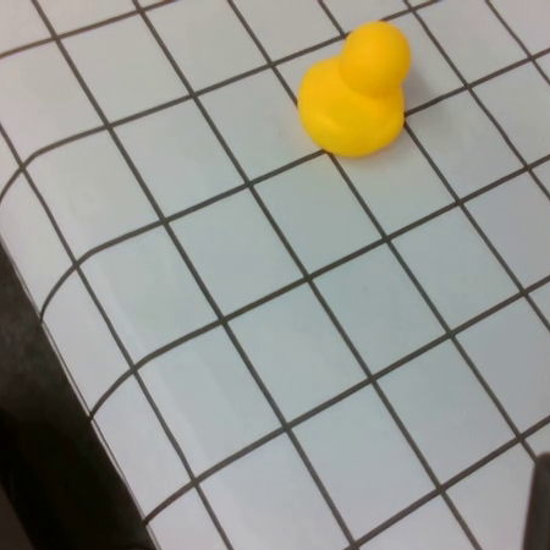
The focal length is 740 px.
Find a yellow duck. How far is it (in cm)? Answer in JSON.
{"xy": [355, 92], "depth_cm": 30.6}
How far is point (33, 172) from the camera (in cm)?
30.5
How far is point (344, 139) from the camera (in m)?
0.309
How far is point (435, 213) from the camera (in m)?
0.313
